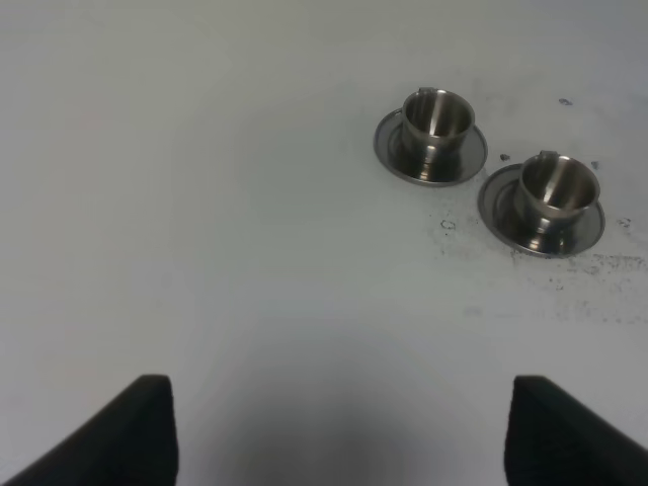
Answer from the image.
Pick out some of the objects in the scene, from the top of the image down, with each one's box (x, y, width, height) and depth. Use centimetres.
1. stainless steel cup: [401, 88, 74, 74]; 51.2 cm
2. metal saucer: [374, 108, 114, 78]; 49.9 cm
3. stainless steel cup: [513, 151, 86, 82]; 47.0 cm
4. metal saucer: [478, 164, 126, 94]; 47.9 cm

